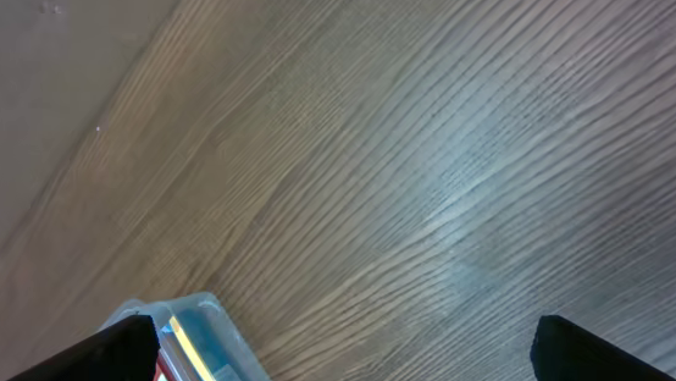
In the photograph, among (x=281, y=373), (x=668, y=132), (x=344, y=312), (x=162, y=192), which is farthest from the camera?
(x=162, y=192)

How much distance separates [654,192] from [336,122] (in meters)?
0.25

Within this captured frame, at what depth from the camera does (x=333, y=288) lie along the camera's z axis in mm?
379

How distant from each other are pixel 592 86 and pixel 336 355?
1.033 feet

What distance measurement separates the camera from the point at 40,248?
0.58 m

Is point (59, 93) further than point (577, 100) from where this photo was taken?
Yes

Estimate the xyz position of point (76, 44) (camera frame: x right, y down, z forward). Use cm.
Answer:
(-29.4, -16.4, 44.2)

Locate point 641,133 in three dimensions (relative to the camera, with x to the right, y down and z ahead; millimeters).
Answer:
(214, -40, 275)

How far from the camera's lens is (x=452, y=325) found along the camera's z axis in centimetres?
33.2

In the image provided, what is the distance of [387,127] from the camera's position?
1.164ft

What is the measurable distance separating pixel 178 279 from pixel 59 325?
255mm

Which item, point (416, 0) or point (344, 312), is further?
point (344, 312)

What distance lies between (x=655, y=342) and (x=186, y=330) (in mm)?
408

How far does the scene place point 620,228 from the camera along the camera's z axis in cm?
28.1

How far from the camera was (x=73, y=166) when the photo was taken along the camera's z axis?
1.798 ft

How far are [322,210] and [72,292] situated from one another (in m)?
0.42

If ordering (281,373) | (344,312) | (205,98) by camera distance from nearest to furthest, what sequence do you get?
(344,312), (281,373), (205,98)

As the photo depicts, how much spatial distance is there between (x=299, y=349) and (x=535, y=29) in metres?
0.35

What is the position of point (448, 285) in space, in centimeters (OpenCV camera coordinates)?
(9.3, 8.0, 33.3)

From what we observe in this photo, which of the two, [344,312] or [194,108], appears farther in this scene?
[194,108]

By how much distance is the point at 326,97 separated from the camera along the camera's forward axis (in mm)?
380

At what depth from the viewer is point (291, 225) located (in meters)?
0.40

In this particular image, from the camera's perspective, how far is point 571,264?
0.29 meters
